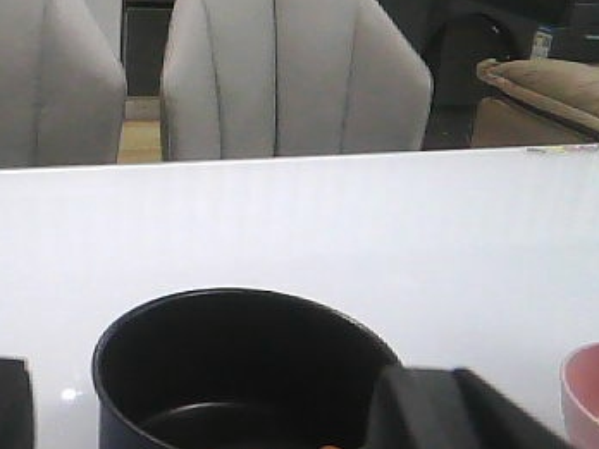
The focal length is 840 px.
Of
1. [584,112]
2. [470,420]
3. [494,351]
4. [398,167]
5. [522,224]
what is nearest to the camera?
[470,420]

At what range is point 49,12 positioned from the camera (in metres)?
1.275

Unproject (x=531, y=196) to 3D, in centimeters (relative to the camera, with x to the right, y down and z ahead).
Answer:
(25.7, -3.1, 98.5)

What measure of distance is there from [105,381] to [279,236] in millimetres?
380

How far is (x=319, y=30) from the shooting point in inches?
57.05

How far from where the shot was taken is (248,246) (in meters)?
0.785

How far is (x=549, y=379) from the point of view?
638 mm

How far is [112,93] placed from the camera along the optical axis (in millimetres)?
1263

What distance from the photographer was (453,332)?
2.248 ft

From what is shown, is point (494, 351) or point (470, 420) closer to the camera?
point (470, 420)

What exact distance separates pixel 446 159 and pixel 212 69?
0.459 metres

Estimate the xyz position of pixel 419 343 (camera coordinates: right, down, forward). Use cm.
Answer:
(9.1, 9.1, 66.4)

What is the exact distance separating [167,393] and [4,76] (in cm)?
90.8

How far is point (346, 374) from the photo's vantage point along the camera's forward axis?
49.8cm

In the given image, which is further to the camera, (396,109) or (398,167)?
(396,109)

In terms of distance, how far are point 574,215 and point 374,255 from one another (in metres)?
0.272

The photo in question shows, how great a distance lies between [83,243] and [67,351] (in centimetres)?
18.3

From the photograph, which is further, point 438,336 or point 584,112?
point 584,112

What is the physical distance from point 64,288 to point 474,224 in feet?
1.419

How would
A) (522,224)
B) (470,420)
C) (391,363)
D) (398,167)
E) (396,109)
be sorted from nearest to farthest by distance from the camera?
(470,420) → (391,363) → (522,224) → (398,167) → (396,109)

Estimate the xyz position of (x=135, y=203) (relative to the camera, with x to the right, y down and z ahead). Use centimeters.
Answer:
(-16.7, -2.1, 84.6)

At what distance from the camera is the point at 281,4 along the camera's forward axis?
1447mm

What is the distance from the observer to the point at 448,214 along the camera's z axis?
3.002 ft
